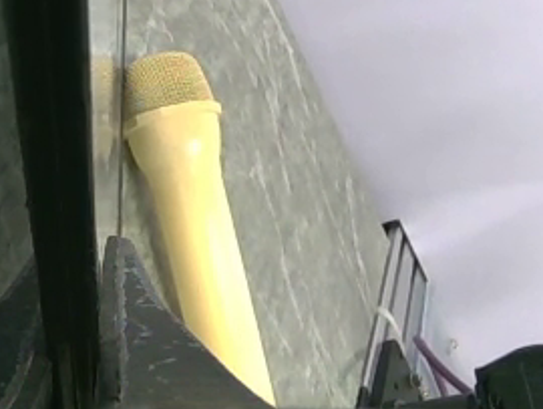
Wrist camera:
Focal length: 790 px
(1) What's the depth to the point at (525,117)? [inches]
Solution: 30.1 in
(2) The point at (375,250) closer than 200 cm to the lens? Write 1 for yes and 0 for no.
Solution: 1
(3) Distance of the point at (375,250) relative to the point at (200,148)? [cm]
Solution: 39.5 cm
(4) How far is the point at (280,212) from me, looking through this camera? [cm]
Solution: 55.3 cm
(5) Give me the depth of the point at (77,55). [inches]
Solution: 2.2 in
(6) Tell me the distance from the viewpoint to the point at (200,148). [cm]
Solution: 36.3 cm
